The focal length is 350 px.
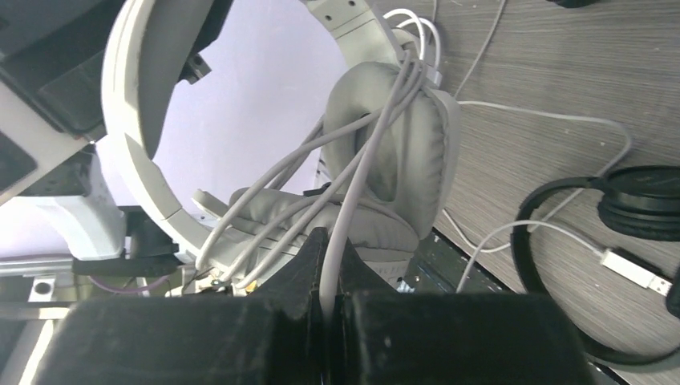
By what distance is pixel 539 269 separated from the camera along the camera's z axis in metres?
0.35

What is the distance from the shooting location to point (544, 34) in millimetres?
349

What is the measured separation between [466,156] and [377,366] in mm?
447

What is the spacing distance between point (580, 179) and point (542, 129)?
80 millimetres

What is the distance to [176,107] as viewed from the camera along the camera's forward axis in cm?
69.0

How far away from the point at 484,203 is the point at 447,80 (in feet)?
0.59

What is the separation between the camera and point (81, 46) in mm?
157

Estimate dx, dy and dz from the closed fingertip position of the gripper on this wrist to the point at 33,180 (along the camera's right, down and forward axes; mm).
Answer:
(-146, -26, 20)

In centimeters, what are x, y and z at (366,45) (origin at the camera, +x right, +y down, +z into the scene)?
(1.9, -9.7, 22.1)

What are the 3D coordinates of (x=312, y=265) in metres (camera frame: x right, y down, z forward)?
(-0.007, 0.020, 0.101)

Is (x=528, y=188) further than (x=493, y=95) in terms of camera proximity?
No

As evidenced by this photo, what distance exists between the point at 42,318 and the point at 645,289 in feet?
3.07

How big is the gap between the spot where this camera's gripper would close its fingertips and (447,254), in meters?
0.36

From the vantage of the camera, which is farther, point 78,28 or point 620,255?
point 620,255

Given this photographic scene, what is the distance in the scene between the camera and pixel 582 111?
0.32 meters

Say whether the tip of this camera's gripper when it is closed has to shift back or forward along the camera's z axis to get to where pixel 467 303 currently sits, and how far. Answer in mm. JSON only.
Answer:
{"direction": "back", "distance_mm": 116}

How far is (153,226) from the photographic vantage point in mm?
487

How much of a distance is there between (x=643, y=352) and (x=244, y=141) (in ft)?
2.35

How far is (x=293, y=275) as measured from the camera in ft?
0.30

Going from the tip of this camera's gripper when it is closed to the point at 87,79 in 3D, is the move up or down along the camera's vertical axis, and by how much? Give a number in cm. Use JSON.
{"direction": "up", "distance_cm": 7.3}

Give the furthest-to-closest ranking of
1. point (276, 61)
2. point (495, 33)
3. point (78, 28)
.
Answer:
1. point (276, 61)
2. point (495, 33)
3. point (78, 28)

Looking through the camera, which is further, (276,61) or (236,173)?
(236,173)

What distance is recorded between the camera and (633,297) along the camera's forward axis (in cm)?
27.9

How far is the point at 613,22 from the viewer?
29.5cm

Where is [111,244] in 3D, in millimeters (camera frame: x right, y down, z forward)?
(-276, 58, 425)

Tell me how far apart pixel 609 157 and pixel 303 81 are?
60.6cm

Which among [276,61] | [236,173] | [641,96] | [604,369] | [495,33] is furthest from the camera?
[236,173]
